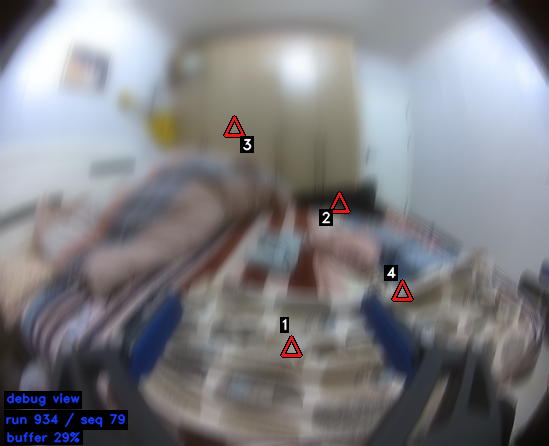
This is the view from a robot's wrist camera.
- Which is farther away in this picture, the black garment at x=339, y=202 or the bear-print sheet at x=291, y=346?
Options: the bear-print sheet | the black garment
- the black garment
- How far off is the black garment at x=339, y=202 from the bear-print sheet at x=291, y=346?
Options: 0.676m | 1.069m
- 1.069m
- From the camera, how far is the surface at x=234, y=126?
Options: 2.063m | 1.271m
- 2.063m
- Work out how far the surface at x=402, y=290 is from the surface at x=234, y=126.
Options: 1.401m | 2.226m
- 2.226m
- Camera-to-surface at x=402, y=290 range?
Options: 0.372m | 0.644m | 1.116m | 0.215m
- 0.372m
